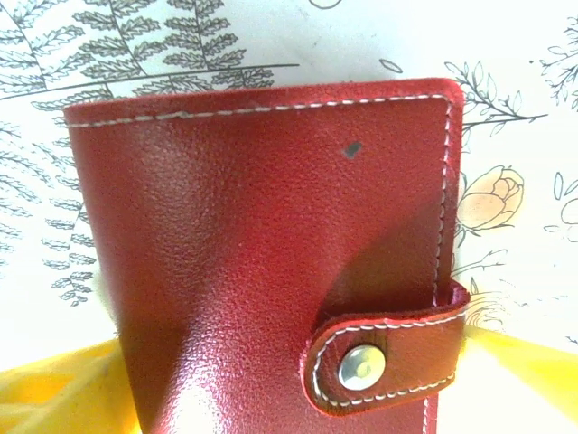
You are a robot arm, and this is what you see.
Query: Relative to the camera, is the card holder at (271, 244) nearer than the surface at (533, 169)? (yes/no)
Result: Yes.
Query: Need to know if the surface at (238, 205) is further from the camera than the surface at (71, 245). (yes/no)
Result: No.
Query: Checking: how far is the metal snap at (361, 367) from my camera right now, in centimetres? Leave out the unit.
Result: 7.0
Query: Is the surface at (42, 301) set back farther from the camera than the surface at (212, 265)? (yes/no)
Result: Yes.
